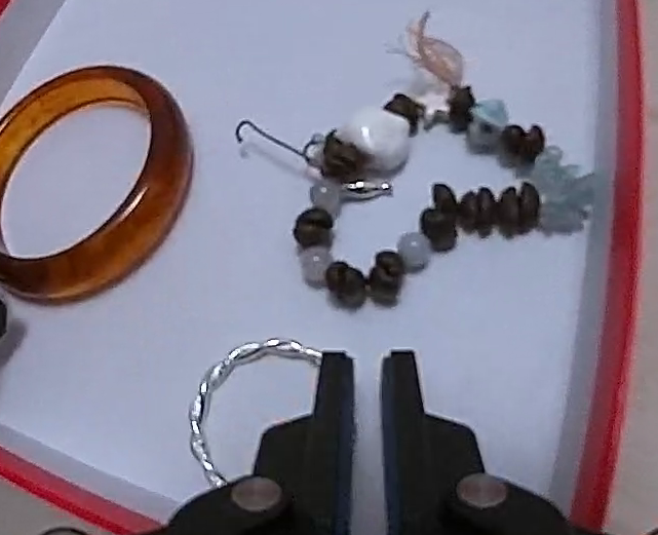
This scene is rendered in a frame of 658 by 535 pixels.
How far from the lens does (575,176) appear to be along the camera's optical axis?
140mm

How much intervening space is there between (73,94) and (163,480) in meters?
0.121

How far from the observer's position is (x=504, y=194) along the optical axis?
14.0 cm

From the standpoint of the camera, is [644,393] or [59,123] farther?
[59,123]

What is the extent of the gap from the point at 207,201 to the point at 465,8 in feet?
0.307

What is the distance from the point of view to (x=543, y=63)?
0.518 ft

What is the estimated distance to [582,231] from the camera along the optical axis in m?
0.137

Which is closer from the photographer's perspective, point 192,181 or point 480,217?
point 480,217

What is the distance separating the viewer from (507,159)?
0.147 metres

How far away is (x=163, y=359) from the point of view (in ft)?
0.485

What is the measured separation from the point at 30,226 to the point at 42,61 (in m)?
0.073

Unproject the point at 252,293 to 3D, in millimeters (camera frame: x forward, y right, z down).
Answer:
(150, -18, 6)

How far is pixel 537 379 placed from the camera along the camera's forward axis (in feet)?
0.417

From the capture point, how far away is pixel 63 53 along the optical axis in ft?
0.661

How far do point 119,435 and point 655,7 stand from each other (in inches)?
7.74

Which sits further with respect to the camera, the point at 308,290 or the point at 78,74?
the point at 78,74

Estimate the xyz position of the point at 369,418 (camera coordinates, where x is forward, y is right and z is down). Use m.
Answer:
(0.136, 0.009, 0.033)
